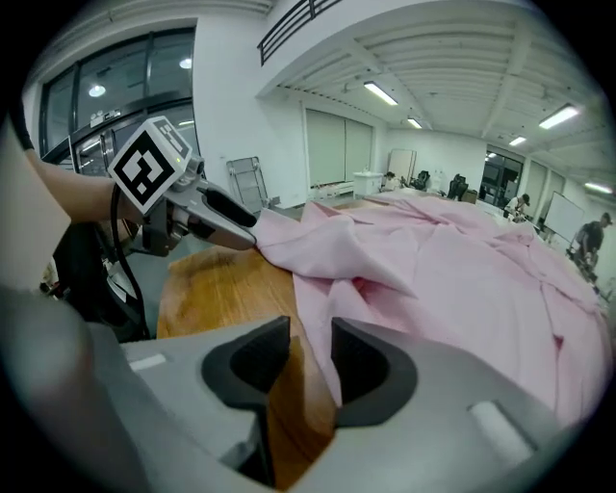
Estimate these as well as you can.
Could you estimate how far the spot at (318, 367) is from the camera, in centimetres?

8.5cm.

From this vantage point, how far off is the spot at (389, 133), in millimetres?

4743mm.

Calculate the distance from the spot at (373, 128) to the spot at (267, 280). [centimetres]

682.6cm.

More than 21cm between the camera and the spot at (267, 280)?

No.

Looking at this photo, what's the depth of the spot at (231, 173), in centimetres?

236.8cm.

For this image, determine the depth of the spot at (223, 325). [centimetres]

11.3cm.

